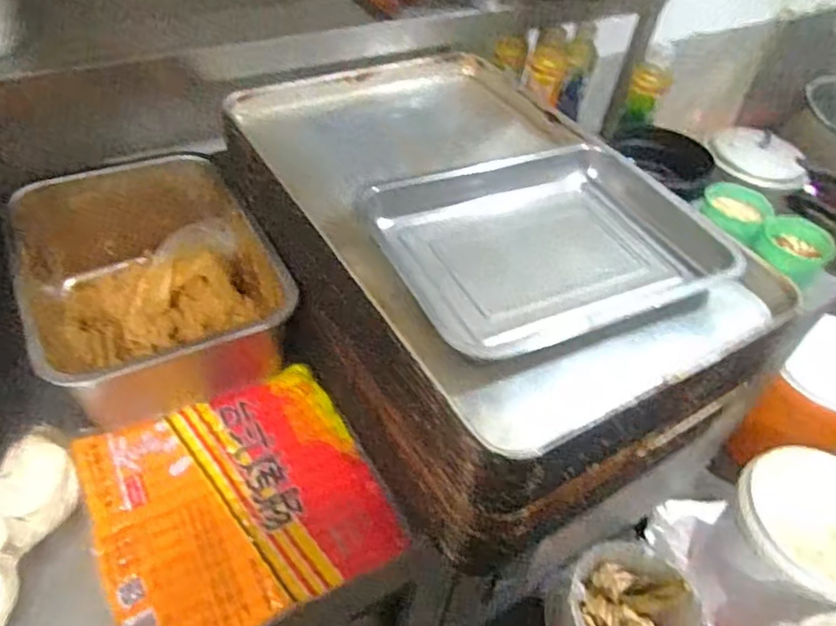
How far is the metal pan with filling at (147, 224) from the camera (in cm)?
76.8
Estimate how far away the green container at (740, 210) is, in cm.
102.4
